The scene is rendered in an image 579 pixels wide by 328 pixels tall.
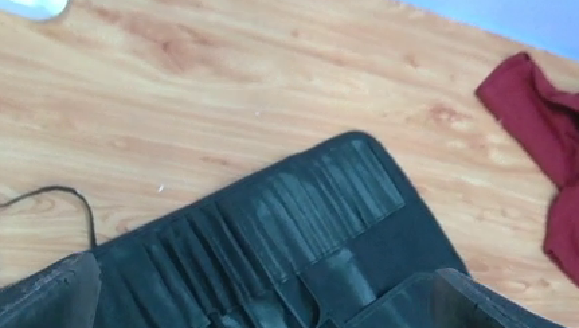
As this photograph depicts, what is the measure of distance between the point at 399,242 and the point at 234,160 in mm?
170

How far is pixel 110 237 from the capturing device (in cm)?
42.5

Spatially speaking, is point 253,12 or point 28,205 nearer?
point 28,205

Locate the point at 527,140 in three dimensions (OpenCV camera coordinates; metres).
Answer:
(0.280, -0.027, 0.699)

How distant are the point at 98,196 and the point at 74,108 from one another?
0.254 ft

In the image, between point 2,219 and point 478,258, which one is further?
point 478,258

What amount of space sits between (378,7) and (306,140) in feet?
0.733

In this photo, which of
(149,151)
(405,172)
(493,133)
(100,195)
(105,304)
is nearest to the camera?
(105,304)

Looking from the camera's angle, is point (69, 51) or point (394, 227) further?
point (394, 227)

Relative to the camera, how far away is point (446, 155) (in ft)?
2.069

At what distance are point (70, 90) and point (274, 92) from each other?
18.8 cm

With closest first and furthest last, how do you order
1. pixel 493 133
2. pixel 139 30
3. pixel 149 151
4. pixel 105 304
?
pixel 105 304 < pixel 149 151 < pixel 139 30 < pixel 493 133

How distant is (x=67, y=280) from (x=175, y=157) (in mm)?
360

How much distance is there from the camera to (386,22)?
680 millimetres

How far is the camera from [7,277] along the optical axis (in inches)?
14.95

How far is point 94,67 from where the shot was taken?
482 mm

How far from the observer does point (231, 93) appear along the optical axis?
1.754 feet

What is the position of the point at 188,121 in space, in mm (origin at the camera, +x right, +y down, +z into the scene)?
(-87, -36, 501)

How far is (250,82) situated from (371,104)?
13.7 cm

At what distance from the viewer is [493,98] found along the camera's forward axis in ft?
2.305

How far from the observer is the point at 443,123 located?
2.136 feet

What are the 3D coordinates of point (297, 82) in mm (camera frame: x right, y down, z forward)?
(7, -79, 578)

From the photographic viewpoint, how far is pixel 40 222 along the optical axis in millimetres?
406
